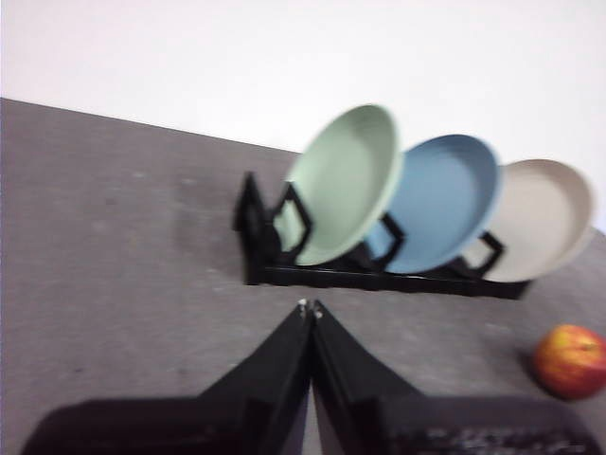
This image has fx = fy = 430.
Operator: Would a 0.5 m advance of the TCP along its approach vector fall short of the rack @ [270, 264]?
A) Yes B) No
Robot: B) No
Operator: Which way should I jog the tool to line it up with the blue plate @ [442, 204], left or right?
A) right B) left
Robot: A) right
Operator: On which side, left or right, of the fingers is the apple?
A) left B) right
Robot: B) right
Operator: Which direction along the image's vertical axis must the gripper shift to point at the apple?
A) up B) down
Robot: B) down
Operator: How far should I advance the hand so its fingertips are level with the blue plate?
A) 0.28 m B) 0.40 m
Robot: B) 0.40 m
Operator: What is the forward (approach-axis) distance from the jaw tips to the apple?
A) 0.14 m B) 0.25 m C) 0.42 m
Robot: B) 0.25 m
